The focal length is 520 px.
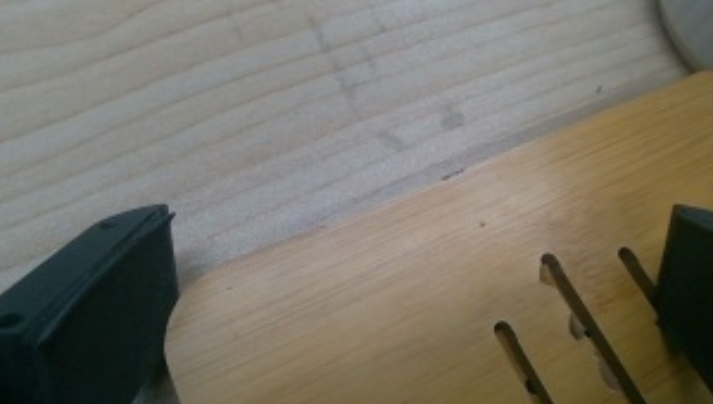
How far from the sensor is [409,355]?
0.081 meters

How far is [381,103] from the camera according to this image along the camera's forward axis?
0.123 meters

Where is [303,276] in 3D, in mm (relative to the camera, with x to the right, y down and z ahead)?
(-9, 12, 85)

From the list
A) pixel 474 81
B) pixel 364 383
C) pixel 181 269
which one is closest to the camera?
pixel 364 383

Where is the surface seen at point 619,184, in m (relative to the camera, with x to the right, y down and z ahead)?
(0.049, -0.003, 0.096)

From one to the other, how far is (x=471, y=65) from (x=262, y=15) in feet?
0.179

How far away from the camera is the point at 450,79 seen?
128mm

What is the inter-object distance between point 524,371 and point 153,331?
0.059m

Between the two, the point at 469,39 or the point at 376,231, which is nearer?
the point at 376,231

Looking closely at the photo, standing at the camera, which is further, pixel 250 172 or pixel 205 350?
pixel 250 172

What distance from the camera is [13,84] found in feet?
0.378

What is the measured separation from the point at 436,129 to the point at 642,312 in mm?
58

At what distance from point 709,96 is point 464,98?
2.03 inches

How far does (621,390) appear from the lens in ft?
0.270

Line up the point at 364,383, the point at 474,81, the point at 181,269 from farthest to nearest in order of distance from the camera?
the point at 474,81 → the point at 181,269 → the point at 364,383

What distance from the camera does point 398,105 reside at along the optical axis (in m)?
0.123

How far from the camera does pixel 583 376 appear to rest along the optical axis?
0.267ft

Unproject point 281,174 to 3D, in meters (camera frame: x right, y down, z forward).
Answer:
(-0.016, -0.006, 0.113)

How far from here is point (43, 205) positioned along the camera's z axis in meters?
0.105

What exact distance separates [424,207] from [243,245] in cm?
3.9

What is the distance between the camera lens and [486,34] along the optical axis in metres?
0.135

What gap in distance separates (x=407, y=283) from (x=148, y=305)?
40 mm

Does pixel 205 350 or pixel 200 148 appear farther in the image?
pixel 200 148
